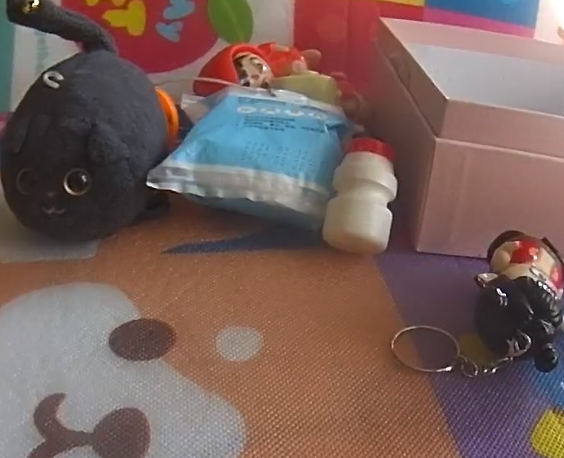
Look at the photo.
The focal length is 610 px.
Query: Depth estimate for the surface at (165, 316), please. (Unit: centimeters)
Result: The camera is 21.0 centimeters from the surface at (165, 316).
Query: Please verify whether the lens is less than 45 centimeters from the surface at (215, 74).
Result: Yes
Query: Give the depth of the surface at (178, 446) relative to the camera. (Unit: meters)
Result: Roughly 0.159 meters from the viewpoint.
